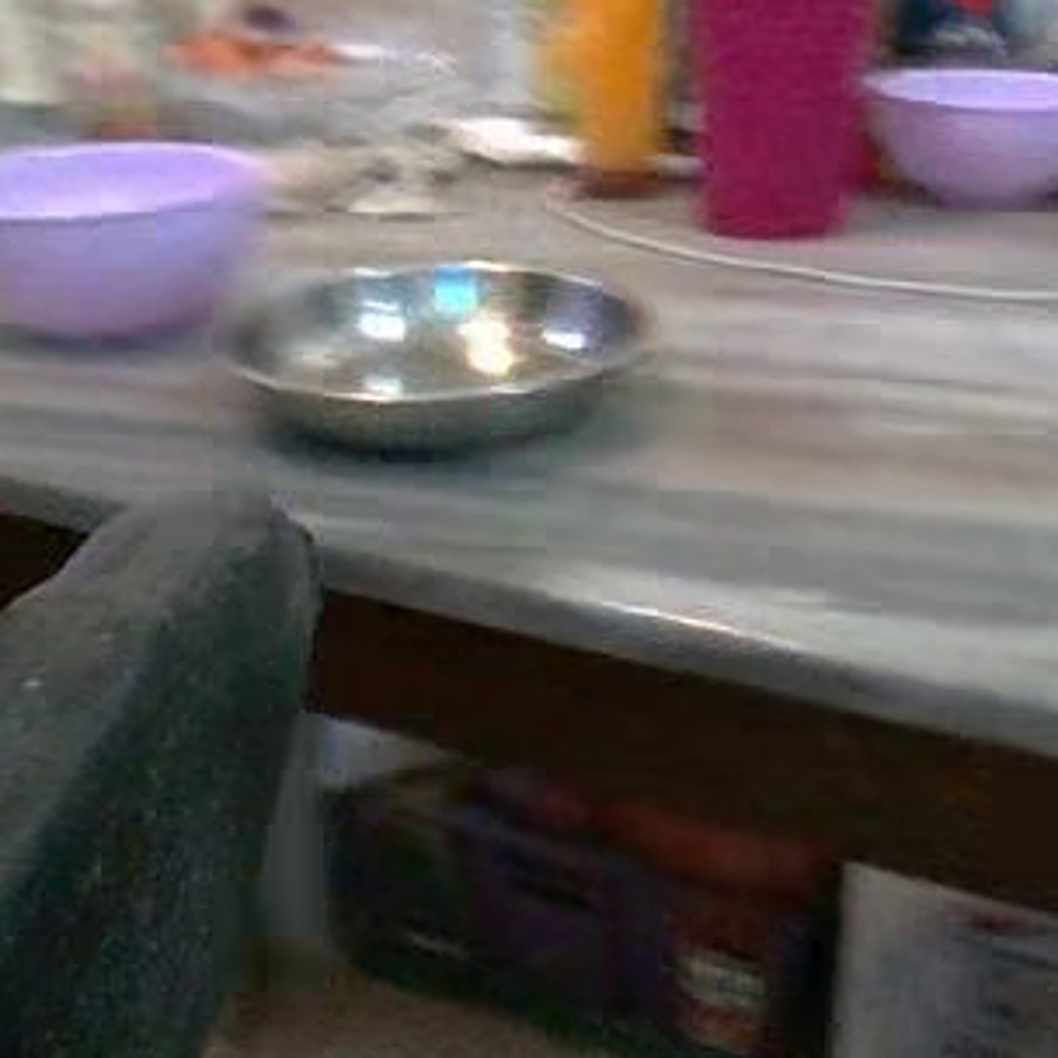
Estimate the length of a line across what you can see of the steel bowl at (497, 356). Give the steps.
Actual size ≈ 13.0 cm
Edges: (234, 356), (642, 356)
Size in pixels = 642 - 234 = 408 px
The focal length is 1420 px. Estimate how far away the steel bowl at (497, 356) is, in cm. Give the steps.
Distance = focal length × actual size / size in pixels = 1420 × 13.0 / 408 = 45.2 cm
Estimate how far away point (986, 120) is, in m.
0.700
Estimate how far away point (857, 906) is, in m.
0.855
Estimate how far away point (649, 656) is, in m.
0.340
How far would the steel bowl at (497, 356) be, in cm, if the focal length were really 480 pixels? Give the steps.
Distance = focal length × actual size / size in pixels = 480 × 13.0 / 408 = 15.3 cm
